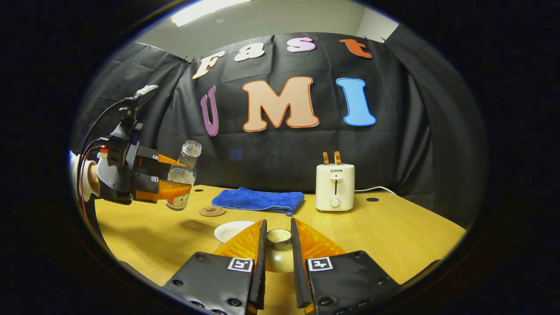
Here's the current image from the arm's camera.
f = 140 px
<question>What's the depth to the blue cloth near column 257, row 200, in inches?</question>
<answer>20.3 in from the camera.</answer>
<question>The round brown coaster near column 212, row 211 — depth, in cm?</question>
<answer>That's 41.5 cm.</answer>
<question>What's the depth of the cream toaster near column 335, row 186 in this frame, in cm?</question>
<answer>Roughly 40.9 cm.</answer>
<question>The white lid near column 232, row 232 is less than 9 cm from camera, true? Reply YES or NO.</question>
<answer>NO</answer>
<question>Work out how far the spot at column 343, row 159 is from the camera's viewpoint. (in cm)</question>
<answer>Depth: 62.9 cm.</answer>
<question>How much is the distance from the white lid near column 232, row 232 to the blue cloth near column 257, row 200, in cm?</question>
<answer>They're about 31.0 cm apart.</answer>
